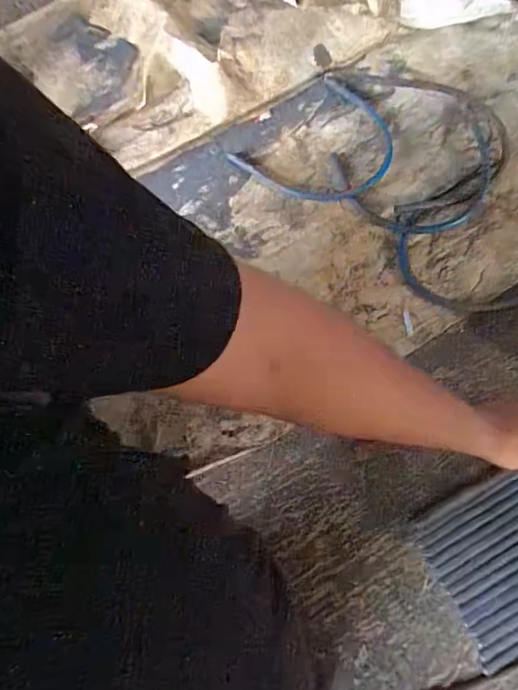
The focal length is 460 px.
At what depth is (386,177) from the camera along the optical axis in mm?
703

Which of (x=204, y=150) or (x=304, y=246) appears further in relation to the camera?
(x=204, y=150)

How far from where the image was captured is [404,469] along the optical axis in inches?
22.06

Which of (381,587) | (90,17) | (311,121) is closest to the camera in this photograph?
(381,587)

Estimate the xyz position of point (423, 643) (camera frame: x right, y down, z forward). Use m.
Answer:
(0.192, 0.347, 0.495)

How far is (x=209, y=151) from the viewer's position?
0.80 meters

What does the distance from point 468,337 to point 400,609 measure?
36.4 cm

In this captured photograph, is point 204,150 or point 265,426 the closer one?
point 265,426

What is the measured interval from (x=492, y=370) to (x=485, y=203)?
0.26 metres

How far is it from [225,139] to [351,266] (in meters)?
0.33

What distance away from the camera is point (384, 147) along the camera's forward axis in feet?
2.41

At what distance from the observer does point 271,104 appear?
0.79 meters

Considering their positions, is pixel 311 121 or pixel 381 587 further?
pixel 311 121

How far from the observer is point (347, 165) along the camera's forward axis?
2.424 ft

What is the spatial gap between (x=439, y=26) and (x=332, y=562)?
0.90m

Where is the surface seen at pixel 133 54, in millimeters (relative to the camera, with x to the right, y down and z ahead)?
(-210, -512, 880)

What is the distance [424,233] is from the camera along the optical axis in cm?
66.6

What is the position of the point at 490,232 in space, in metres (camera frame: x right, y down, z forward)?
(0.352, -0.169, 0.650)

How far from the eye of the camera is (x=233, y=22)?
2.733ft

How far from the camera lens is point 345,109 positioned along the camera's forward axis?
774 millimetres

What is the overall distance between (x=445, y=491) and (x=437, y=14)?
0.81 metres

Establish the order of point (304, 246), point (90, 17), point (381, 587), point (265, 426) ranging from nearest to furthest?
point (381, 587), point (265, 426), point (304, 246), point (90, 17)

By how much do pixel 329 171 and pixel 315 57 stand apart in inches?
9.45
